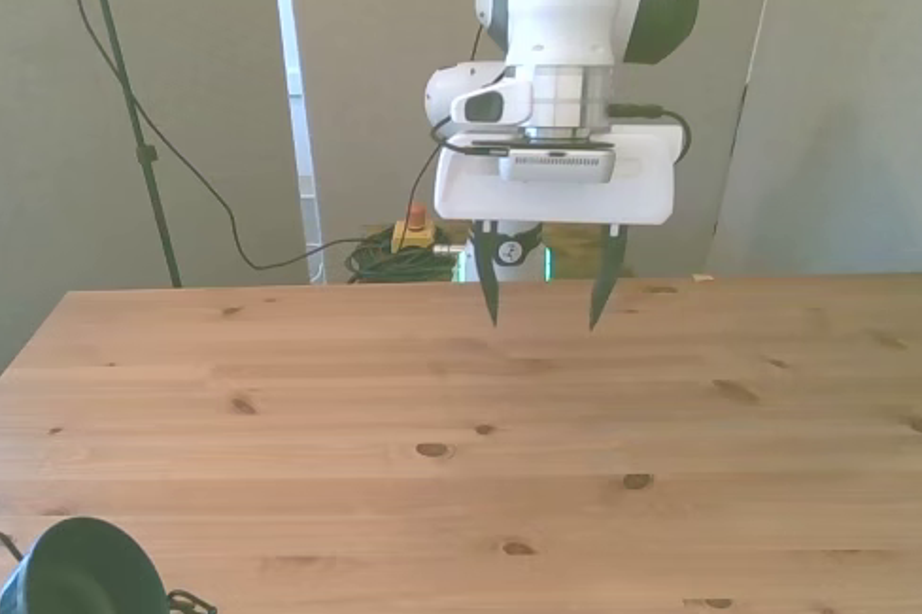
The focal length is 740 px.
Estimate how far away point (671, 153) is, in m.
0.595
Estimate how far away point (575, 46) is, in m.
0.559
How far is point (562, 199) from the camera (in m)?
0.621
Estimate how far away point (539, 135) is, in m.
0.597
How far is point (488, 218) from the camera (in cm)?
64.5
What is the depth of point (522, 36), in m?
0.576
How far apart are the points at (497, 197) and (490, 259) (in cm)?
5.8
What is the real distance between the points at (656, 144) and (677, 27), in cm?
11.9
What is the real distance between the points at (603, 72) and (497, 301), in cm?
21.0
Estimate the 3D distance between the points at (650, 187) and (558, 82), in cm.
11.9
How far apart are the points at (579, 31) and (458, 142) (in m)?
0.124
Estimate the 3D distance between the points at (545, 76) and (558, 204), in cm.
10.7
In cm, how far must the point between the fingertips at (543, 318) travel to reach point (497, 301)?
4.7
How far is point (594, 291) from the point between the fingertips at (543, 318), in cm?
5.3
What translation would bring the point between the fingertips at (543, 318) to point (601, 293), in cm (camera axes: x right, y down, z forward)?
4.6, -2.1, -2.8
